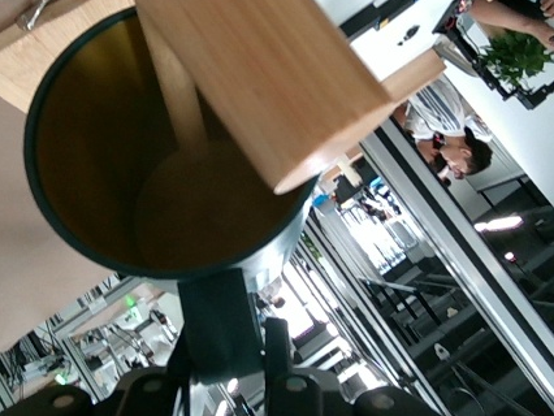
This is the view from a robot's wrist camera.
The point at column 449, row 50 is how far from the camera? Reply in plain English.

Somewhere near 173.7 cm.

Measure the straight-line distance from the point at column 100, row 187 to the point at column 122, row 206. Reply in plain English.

approx 1.7 cm

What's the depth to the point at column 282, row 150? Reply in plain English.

7.4 cm or so.

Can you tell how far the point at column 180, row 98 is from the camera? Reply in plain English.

Estimated at 13.3 cm.

